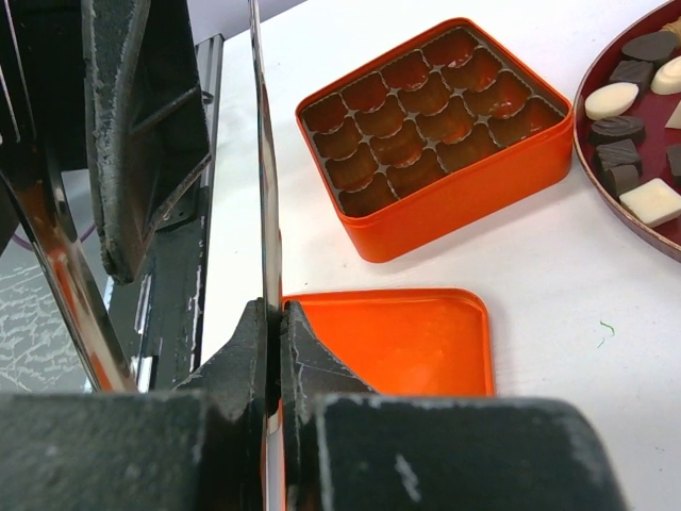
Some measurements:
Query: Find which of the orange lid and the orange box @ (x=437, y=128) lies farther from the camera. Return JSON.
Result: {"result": "orange box"}
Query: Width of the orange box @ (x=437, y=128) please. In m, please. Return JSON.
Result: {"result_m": 0.181}
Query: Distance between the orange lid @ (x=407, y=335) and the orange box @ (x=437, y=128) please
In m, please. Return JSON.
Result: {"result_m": 0.183}
